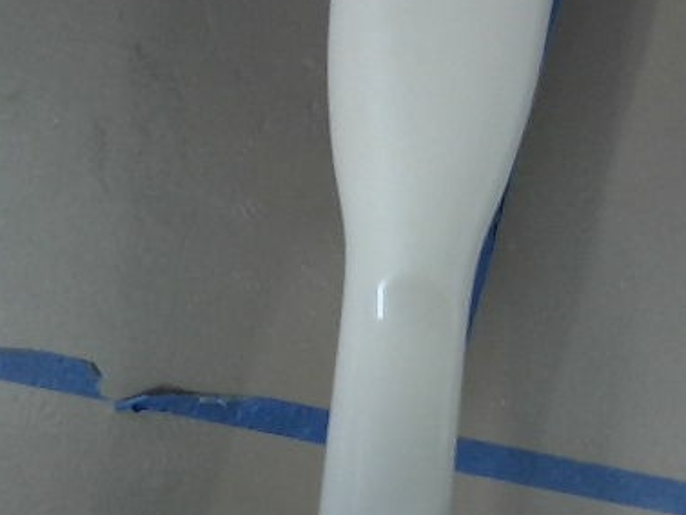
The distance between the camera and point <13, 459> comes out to 0.219 meters.
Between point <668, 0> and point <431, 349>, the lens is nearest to point <431, 349>.
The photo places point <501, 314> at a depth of 0.208 meters.
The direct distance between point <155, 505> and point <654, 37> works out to 0.170 meters.
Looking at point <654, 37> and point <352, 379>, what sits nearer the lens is point <352, 379>.
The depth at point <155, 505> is 0.222 meters.
